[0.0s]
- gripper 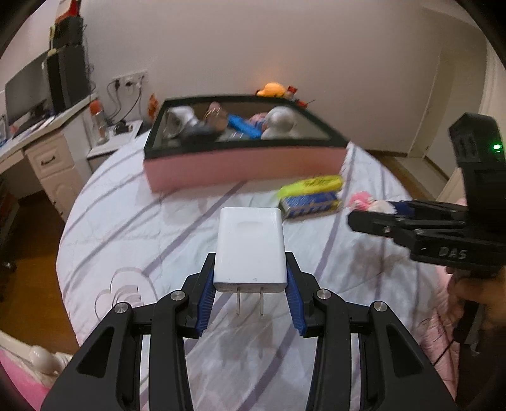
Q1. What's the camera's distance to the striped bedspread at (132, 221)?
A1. 19.1 centimetres or so.

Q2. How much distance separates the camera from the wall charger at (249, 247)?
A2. Somewhere near 10.5 centimetres.

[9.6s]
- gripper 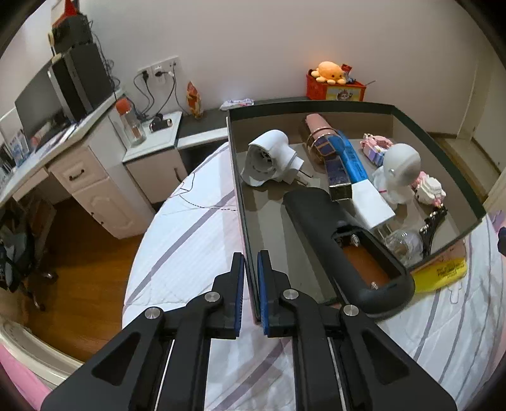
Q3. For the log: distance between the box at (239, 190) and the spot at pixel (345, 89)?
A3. Best guess: 113.8 centimetres.

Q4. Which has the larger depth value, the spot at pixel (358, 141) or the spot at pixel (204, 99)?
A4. The spot at pixel (204, 99) is more distant.

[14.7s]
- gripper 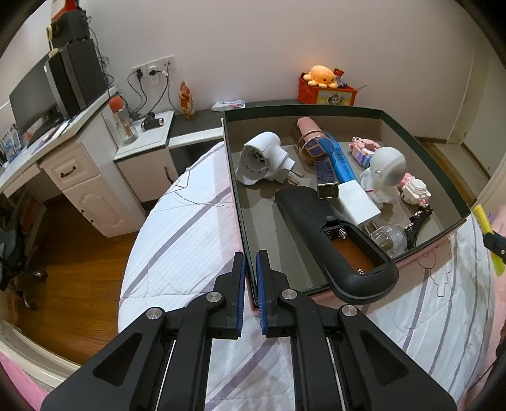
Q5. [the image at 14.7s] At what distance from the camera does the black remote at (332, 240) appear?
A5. It's 12.2 centimetres away.

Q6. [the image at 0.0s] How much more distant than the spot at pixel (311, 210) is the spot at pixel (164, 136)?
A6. The gap is 9.1 centimetres.

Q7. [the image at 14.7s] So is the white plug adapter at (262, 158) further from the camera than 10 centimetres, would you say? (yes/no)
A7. Yes.

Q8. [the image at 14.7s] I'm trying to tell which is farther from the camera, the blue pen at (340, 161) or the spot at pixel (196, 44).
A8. The spot at pixel (196, 44) lies farther out.

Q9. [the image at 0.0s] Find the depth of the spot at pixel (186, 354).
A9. It's about 10.9 centimetres away.

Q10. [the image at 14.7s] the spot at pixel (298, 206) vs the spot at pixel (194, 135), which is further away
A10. The spot at pixel (194, 135), I'd say.

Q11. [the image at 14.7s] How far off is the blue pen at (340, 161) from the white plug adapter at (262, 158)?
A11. ~10.7 centimetres

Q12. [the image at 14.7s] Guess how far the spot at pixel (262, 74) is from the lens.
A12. The depth is 97.4 centimetres.

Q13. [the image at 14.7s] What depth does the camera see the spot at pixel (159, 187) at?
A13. Around 101.0 centimetres.

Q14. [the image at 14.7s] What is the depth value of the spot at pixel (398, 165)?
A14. Roughly 15.5 centimetres from the viewpoint.

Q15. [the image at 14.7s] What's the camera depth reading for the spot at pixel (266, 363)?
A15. The camera is 11.6 centimetres from the spot at pixel (266, 363).

